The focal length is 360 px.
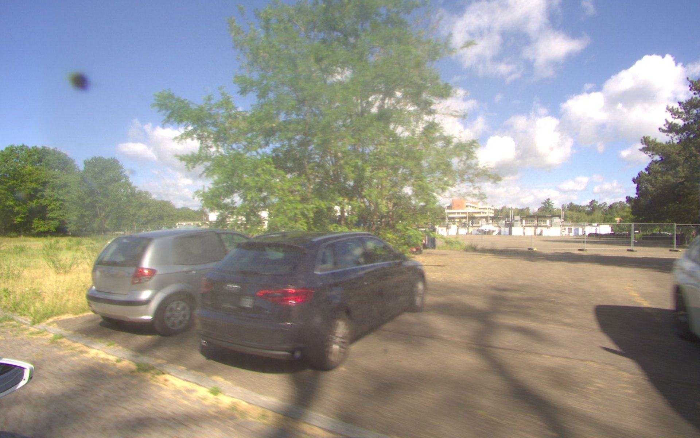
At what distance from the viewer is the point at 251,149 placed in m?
10.8

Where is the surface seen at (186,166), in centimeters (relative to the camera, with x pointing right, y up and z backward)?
(-373, 130, -815)

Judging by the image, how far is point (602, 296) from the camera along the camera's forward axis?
726cm

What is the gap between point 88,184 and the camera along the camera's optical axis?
48599 millimetres

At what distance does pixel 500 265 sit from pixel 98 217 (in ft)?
192

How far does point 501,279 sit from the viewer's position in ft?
30.3

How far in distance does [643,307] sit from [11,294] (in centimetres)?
1201

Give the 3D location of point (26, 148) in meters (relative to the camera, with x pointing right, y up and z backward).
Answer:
(-64.17, 14.79, -70.89)

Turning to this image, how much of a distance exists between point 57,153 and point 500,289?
92.1m

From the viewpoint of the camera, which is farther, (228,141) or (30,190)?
(30,190)

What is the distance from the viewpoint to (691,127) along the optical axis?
119 feet

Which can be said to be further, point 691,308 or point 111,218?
point 111,218

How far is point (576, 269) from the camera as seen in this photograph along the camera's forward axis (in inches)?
443

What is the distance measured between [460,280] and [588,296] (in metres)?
2.77

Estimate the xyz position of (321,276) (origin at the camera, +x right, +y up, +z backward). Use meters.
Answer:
(-0.31, -0.54, -3.91)

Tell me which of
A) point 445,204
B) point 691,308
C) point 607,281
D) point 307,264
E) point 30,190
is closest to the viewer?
point 307,264

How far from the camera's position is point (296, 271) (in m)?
3.83

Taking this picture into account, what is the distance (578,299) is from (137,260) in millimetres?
7843

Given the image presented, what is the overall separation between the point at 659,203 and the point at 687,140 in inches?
257

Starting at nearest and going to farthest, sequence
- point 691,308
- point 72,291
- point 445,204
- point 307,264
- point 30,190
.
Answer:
point 307,264
point 691,308
point 72,291
point 445,204
point 30,190

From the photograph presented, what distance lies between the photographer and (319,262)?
3.92 m

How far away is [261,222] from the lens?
920 cm

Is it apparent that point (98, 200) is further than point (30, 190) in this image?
No
